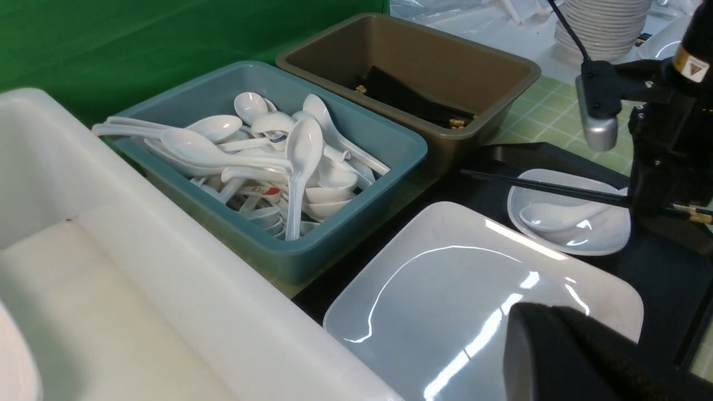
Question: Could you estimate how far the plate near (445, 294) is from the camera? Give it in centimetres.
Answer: ~50 centimeters

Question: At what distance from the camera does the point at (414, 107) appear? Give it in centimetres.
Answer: ~75 centimeters

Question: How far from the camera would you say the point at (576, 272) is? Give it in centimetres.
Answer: ~51 centimeters

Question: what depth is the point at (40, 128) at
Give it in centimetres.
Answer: ~48 centimeters

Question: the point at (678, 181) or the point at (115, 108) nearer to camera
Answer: The point at (678, 181)

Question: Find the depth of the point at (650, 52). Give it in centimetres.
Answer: ~82 centimeters

